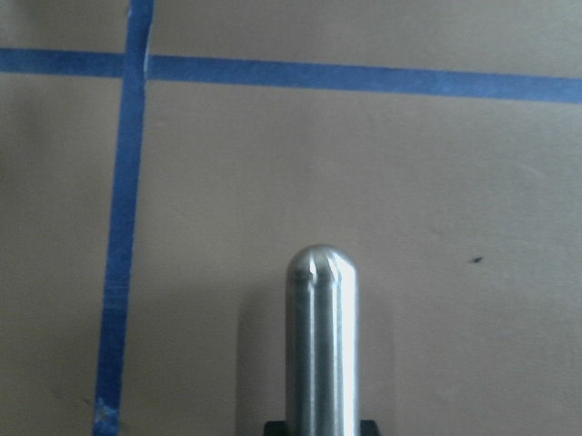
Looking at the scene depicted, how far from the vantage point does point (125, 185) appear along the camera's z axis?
162mm

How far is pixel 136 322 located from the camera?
160 millimetres

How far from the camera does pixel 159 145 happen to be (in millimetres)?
163

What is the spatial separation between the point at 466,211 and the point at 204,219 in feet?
0.329

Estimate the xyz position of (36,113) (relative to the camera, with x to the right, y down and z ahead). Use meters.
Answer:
(-0.099, -0.041, 0.164)

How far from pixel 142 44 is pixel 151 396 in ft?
0.444

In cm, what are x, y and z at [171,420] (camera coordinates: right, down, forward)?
(-4.5, 7.5, 15.8)

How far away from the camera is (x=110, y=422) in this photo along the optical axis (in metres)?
0.158

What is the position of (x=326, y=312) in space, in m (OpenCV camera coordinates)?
(0.013, 0.033, 0.150)

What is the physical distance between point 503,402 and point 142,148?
16.7 centimetres

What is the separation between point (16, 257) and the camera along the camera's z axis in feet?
0.528

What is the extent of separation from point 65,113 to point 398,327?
0.152m

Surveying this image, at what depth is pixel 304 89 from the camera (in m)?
0.164

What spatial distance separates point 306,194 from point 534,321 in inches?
3.87

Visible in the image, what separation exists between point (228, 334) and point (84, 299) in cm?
5.6

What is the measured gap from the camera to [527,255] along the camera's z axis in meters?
0.161

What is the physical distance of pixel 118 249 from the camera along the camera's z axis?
0.161 meters

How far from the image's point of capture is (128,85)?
0.164m
